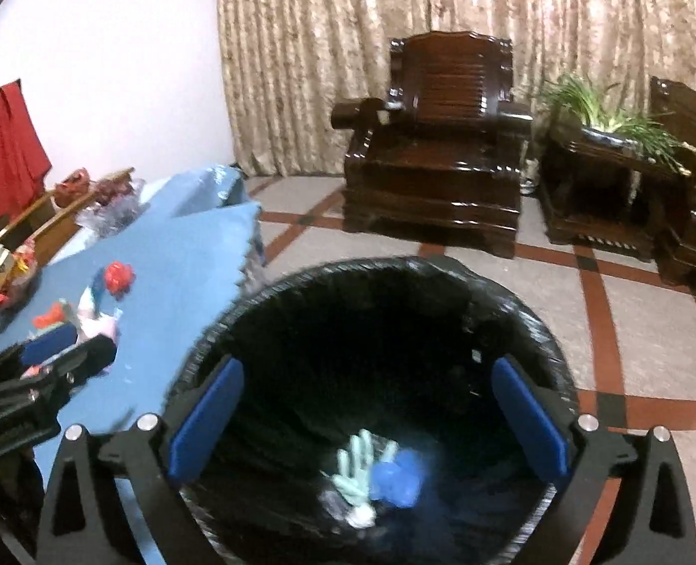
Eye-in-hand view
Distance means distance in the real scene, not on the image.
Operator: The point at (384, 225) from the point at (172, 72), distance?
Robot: approximately 2.031 m
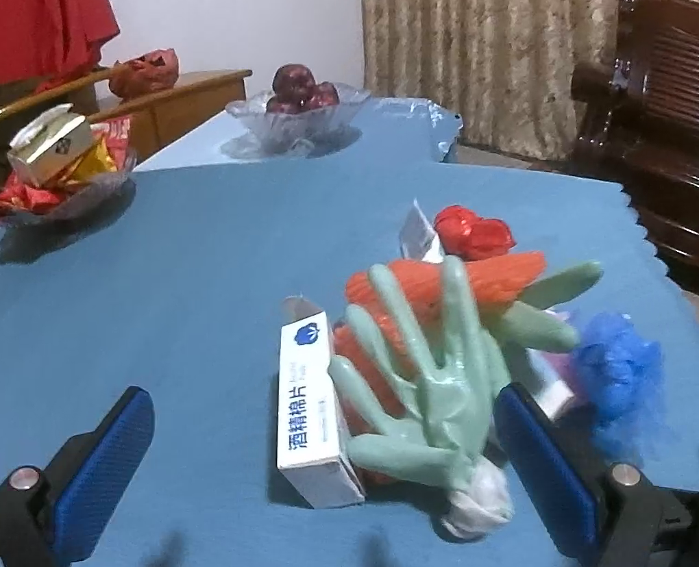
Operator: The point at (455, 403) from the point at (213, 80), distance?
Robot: approximately 1.478 m
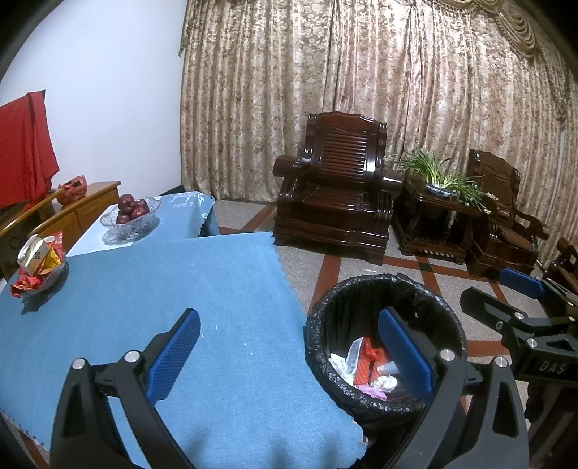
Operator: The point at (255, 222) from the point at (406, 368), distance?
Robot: approximately 1.912 m
